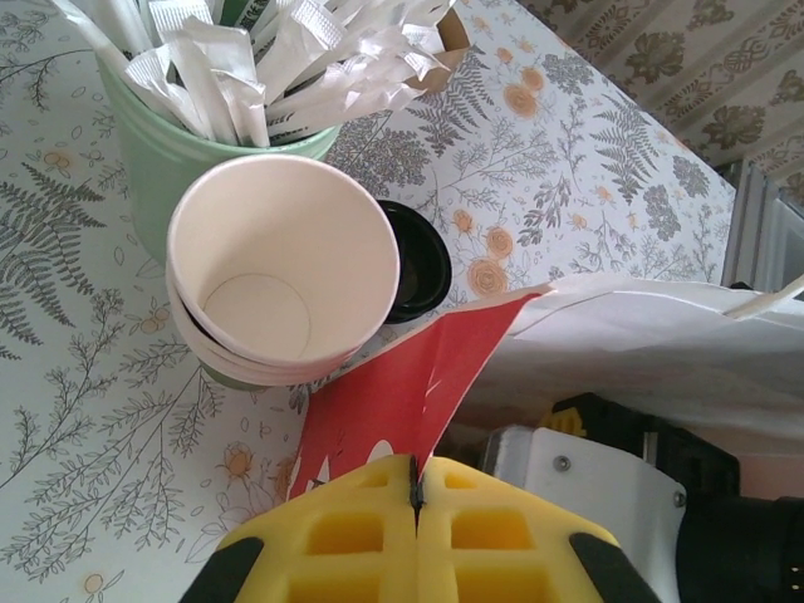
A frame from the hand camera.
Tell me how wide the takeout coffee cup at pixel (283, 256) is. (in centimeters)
Edge to edge, the takeout coffee cup at pixel (283, 256) spans 8.7 cm.
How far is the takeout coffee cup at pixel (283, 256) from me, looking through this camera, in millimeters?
The distance from the camera to the takeout coffee cup at pixel (283, 256) is 269 mm.
